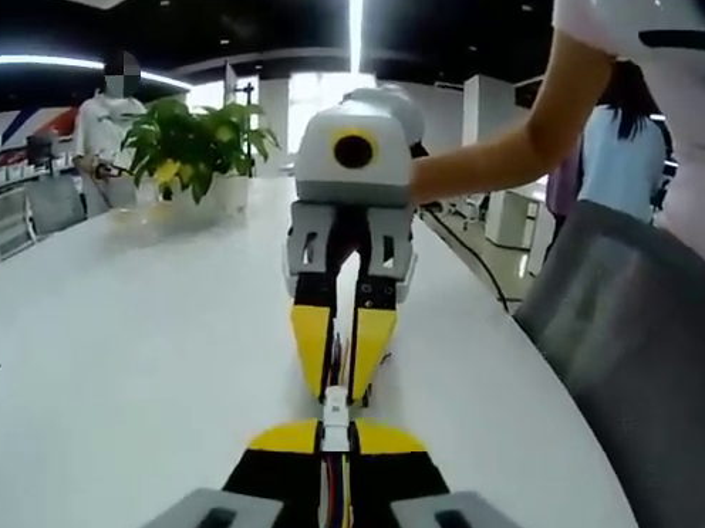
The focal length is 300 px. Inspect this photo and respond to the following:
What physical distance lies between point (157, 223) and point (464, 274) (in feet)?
2.034

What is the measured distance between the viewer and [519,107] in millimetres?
4144

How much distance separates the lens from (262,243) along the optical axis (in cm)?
53.7

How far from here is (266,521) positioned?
0.045 m

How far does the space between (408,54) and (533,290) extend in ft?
16.260

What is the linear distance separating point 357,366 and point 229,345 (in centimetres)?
16.3

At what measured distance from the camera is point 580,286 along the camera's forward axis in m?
0.254

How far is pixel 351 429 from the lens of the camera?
0.104 metres

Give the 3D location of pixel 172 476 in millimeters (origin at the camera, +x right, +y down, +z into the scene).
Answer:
(-106, 125, 121)

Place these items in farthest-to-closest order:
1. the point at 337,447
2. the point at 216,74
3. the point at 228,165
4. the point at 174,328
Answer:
the point at 216,74, the point at 228,165, the point at 174,328, the point at 337,447

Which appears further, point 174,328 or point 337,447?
point 174,328

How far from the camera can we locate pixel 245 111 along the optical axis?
0.581 metres

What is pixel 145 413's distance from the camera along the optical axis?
0.160m

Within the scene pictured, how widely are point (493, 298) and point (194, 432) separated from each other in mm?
377

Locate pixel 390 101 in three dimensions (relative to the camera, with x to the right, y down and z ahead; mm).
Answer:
(26, -109, 180)

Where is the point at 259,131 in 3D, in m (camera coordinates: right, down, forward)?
(-0.219, -0.321, 0.647)

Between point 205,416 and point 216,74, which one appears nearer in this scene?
point 205,416

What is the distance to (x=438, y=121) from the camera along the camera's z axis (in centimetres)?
494.1

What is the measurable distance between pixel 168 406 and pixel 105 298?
0.804 ft

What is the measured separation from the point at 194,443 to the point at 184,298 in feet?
0.720

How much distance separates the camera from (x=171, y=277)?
0.380 metres

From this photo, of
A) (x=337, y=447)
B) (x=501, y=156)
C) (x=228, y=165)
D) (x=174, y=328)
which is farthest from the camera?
(x=228, y=165)
